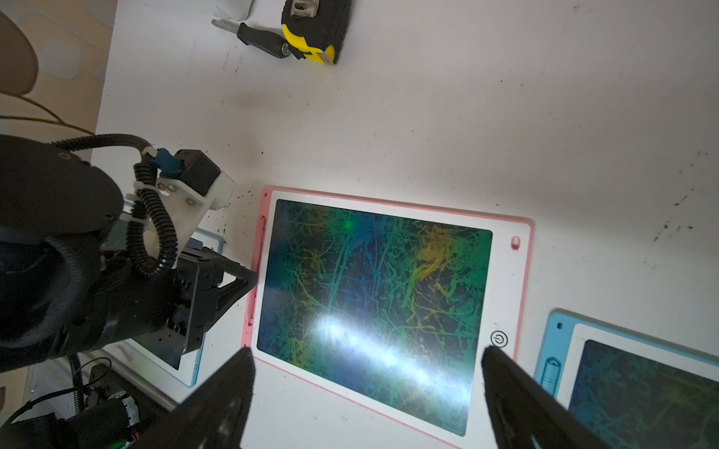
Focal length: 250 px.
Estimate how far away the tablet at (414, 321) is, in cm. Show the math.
True span ≈ 28.0 cm
Edges: (248, 299), (517, 336)
Apparent span = sqrt((517 - 248)^2 + (336 - 299)^2) = 272 px
Depth = focal length * true span / apparent span = 250 * 28.0 / 272 = 25.7 cm
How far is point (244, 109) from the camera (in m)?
0.322
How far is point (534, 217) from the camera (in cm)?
20.9
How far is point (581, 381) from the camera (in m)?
0.190
